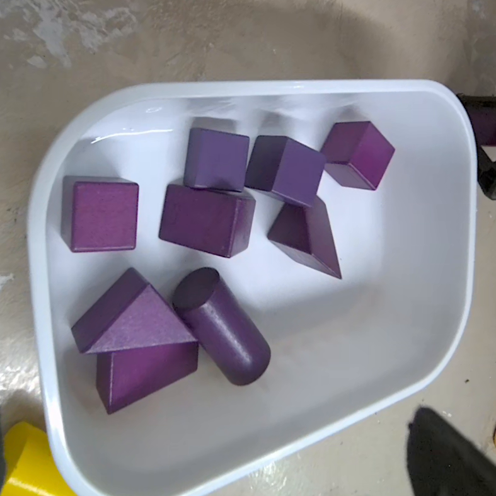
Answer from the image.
Which is further into the scene, the purple cube located at (356, 149) or the purple cylinder located at (209, 309)? the purple cube
I'm curious how wide the purple cylinder located at (209, 309) is. 27 millimeters
What does the purple cylinder located at (209, 309) measure lengthwise? 64 millimeters
